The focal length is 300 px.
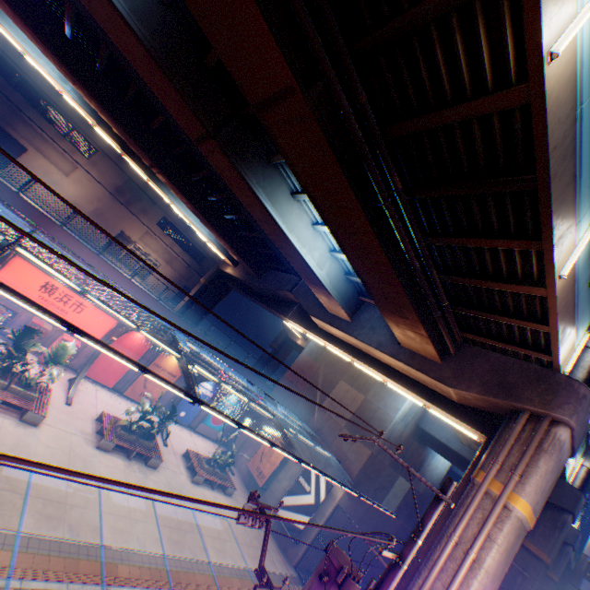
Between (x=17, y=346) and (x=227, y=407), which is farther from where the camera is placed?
(x=227, y=407)

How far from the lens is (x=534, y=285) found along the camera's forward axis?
320 inches

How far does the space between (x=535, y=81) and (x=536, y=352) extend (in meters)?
8.81

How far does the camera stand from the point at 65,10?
46.9ft

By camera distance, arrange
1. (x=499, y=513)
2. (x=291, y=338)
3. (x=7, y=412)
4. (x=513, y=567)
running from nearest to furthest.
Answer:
1. (x=499, y=513)
2. (x=7, y=412)
3. (x=513, y=567)
4. (x=291, y=338)

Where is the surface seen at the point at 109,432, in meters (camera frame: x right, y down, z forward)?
(-10.32, 7.66, 16.39)

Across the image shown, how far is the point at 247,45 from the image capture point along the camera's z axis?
609 cm

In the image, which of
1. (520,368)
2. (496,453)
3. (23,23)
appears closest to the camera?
(496,453)

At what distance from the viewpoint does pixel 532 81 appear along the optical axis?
15.5ft

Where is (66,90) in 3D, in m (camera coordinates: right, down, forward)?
(-15.42, -13.80, 19.94)

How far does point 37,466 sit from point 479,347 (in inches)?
563

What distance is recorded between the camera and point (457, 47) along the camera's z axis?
204 inches

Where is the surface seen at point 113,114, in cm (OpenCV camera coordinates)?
(-1069, -1063, 1741)

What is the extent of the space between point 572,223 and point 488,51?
15.1 feet

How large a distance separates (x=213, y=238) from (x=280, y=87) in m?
22.8

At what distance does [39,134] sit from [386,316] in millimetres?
40446

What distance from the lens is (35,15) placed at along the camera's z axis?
48.4 feet

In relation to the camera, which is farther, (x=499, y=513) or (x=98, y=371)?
(x=98, y=371)

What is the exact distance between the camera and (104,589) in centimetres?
1001

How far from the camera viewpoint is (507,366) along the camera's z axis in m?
11.0

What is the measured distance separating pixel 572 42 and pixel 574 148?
1.98 meters

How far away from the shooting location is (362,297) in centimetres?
1633
